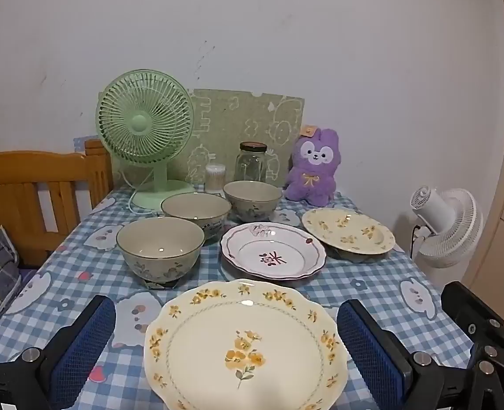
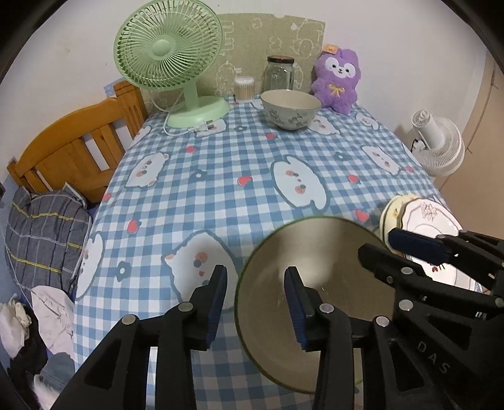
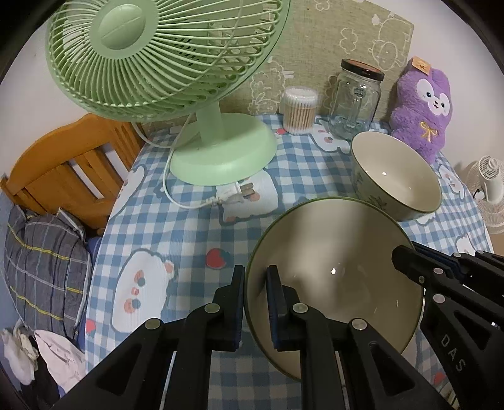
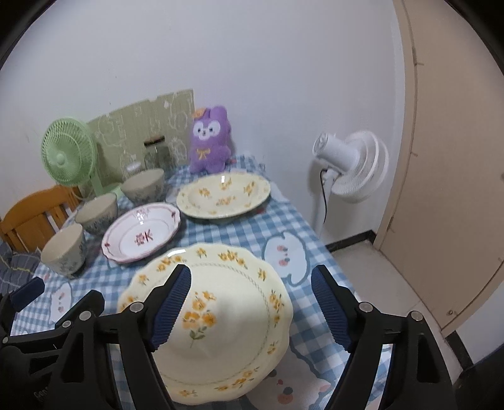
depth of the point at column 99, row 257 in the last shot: 30.8 centimeters.
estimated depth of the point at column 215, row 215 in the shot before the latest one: 21.8 centimeters.
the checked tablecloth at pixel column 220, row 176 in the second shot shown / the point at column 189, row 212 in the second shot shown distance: 7.9 centimeters.
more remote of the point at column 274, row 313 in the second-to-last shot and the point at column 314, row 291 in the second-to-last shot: The point at column 314, row 291 in the second-to-last shot.
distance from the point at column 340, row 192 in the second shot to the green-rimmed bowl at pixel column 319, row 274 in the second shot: 17.2 centimeters.
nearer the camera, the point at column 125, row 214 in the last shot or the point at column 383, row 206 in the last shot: The point at column 125, row 214 in the last shot.
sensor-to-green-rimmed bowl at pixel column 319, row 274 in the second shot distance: 15.5 centimeters.
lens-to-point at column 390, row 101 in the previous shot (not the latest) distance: 28.4 centimeters.
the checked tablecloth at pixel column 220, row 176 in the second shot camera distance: 29.6 centimeters.
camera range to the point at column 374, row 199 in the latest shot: 104.0 centimeters.
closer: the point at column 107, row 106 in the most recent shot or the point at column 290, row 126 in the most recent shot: The point at column 107, row 106 in the most recent shot.
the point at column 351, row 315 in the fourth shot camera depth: 6.7 centimeters.
